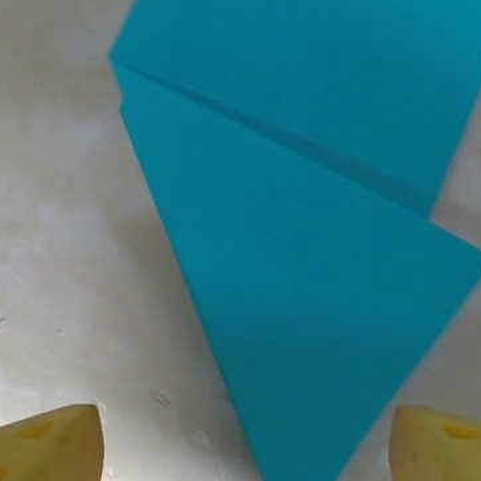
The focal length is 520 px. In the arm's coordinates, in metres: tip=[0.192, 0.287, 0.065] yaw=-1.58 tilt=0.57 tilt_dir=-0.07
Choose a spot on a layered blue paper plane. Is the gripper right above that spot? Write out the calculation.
Layered blue paper plane: at (301, 54)
Where the gripper would land: (239, 385)
Error right in the image ≈ 0.019 m
Error up in the image ≈ 0.098 m
Image right, in the arm's axes = (cos(yaw), sin(yaw)) = (cos(-1.58), sin(-1.58)) = (-0.009, -1.000)
Image up, in the arm's axes = (-sin(yaw), cos(yaw)) = (1.000, -0.009)
Move = error right × image right + error up × image up = 0.019 × (-0.009, -1.000) + 0.098 × (1.000, -0.009) = (0.098, -0.020) m
New position = tip + move = (0.192, 0.287) + (0.098, -0.020) = (0.290, 0.267) m
Length of the move = √(0.098² + (-0.020)²) = 0.100 m
Lined up (within 0.02 m)? 0.100 ≥ 0.02, so no
